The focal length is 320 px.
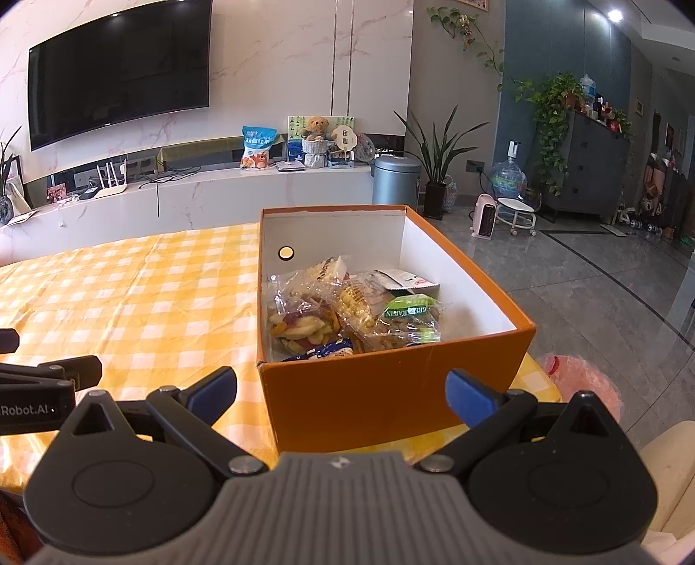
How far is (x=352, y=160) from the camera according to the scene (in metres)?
1.751

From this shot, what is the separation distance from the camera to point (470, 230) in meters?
1.865

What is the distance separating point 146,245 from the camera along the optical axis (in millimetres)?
591

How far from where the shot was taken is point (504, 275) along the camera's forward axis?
1430mm

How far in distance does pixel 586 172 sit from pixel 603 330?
71.24 inches

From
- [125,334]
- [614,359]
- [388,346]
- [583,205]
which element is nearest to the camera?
[388,346]

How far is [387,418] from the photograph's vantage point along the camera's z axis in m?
0.269

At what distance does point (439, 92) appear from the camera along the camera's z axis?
5.860 feet

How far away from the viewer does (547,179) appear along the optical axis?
2132mm

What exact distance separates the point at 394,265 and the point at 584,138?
2.642 meters

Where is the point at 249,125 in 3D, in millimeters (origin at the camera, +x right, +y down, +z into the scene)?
(-521, -937, 1614)

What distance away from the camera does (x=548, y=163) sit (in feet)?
6.818

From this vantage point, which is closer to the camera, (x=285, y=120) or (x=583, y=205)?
(x=285, y=120)

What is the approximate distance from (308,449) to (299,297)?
16.0 cm

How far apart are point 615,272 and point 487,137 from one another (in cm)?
133.4

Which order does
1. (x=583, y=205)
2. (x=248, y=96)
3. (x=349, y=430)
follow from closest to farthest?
(x=349, y=430) → (x=248, y=96) → (x=583, y=205)

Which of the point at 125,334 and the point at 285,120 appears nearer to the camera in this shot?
the point at 125,334

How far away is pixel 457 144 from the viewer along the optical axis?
6.576 feet

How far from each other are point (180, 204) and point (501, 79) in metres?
2.292

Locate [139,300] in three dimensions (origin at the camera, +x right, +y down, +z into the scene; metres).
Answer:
(-0.309, 0.012, 0.428)

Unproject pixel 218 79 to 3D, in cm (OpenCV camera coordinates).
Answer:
(-68.2, -116.6, 141.5)

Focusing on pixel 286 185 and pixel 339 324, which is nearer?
pixel 339 324

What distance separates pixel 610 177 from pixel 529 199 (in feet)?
4.621
